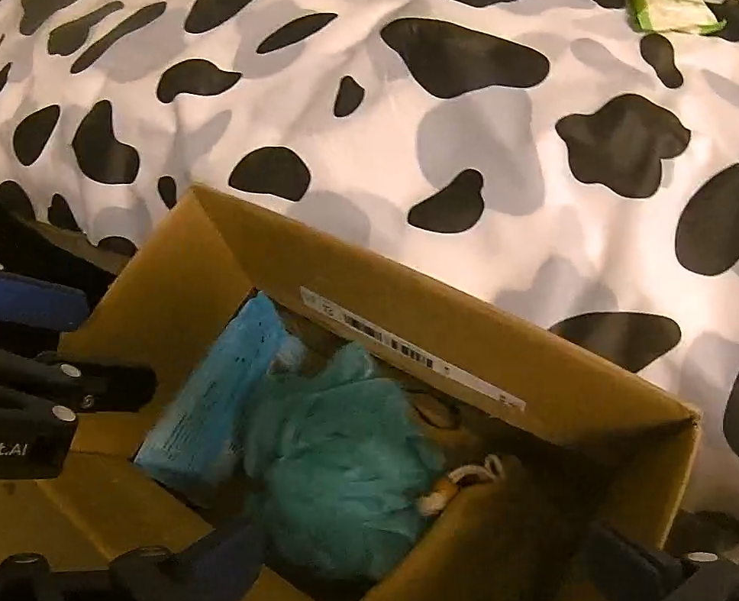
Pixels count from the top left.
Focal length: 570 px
Q: Is the cow-print duvet located at column 588, row 178 or the open cardboard box located at column 634, row 421 the nearer one? Answer in a sentence.
A: The open cardboard box is closer to the camera.
Q: Which is nearest the camera out of the light blue pack located at column 223, row 382 and the spot at column 731, row 377? Answer in a sentence.
A: The spot at column 731, row 377 is in front.
Q: i need the depth for the spot at column 665, row 205
Measure in centimetres. Answer in a sentence.
A: Its depth is about 25.4 cm.
Q: Estimate the distance between the camera and the spot at column 356, row 121. Measure in centimetres. Tell me briefly.
A: About 30.7 cm from the camera.
Q: the spot at column 74, row 384 further from lens than the spot at column 492, row 22
A: nope
Q: Is the spot at column 411, row 78 at less than 56 cm from the camera?
A: yep
